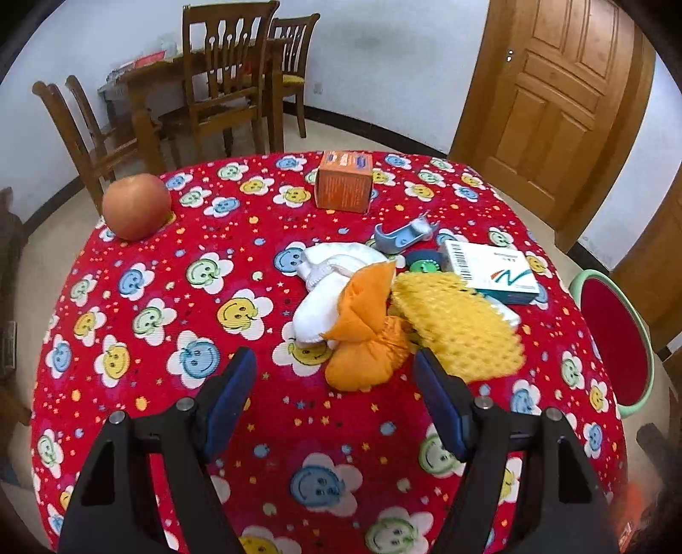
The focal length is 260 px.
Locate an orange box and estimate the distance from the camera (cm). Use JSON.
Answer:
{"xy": [344, 181], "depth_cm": 21.8}

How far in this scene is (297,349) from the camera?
15.7cm

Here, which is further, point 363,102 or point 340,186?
point 363,102

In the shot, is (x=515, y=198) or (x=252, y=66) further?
(x=515, y=198)

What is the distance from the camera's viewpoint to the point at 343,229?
0.742ft

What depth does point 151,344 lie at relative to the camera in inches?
5.69

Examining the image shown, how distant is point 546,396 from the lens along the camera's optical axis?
0.139 metres

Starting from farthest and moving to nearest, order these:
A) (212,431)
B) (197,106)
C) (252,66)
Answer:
1. (252,66)
2. (197,106)
3. (212,431)

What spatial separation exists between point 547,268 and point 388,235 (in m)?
0.192

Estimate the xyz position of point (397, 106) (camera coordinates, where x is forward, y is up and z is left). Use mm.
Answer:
(1394, 1141, -383)

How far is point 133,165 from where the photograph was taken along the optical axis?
4.584 ft

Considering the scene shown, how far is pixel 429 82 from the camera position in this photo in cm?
115.6

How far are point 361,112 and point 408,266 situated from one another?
182.2 cm

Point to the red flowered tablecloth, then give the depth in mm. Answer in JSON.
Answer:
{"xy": [171, 341], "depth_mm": 149}

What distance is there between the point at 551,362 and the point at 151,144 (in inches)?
49.29

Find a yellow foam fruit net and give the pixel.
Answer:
[460,328]

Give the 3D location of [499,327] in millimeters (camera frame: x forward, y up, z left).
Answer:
(123, -25, -89)

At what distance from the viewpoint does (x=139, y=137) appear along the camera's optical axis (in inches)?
26.66

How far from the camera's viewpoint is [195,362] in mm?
143

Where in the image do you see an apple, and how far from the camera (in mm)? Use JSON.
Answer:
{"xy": [137, 207], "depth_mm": 182}

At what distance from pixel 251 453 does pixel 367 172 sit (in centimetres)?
22.5
